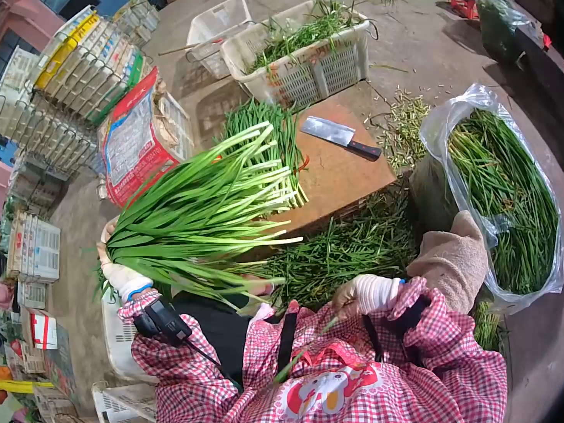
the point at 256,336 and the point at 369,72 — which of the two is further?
the point at 369,72

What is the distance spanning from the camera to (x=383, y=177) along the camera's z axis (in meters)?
0.604

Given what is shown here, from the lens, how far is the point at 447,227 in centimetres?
54.6

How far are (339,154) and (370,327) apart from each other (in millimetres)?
475

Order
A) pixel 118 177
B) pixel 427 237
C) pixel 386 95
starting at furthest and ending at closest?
pixel 386 95 > pixel 118 177 > pixel 427 237

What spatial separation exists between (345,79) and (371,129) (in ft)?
0.995

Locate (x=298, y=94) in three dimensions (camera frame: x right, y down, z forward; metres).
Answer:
(0.089, -0.546, 1.021)

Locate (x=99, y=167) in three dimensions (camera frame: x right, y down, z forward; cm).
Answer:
(-97.9, -23.1, 98.9)

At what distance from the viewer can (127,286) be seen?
0.281m

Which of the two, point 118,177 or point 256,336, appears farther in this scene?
point 118,177

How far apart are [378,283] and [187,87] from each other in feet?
6.025

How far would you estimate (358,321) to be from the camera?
18.67 inches

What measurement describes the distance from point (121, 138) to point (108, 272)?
0.933 metres

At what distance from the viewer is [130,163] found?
0.870 metres

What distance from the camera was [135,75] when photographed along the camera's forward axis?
1.213 m

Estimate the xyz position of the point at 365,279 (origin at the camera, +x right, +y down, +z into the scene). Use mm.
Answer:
(152, 121, 396)

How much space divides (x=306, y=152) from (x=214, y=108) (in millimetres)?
1008

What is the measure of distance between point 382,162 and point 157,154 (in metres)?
0.837

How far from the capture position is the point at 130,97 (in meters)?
1.144

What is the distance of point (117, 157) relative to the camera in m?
0.912

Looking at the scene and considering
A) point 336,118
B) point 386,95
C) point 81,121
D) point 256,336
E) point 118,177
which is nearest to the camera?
point 256,336

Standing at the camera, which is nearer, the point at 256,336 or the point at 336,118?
the point at 256,336

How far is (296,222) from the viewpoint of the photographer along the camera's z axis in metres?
0.645
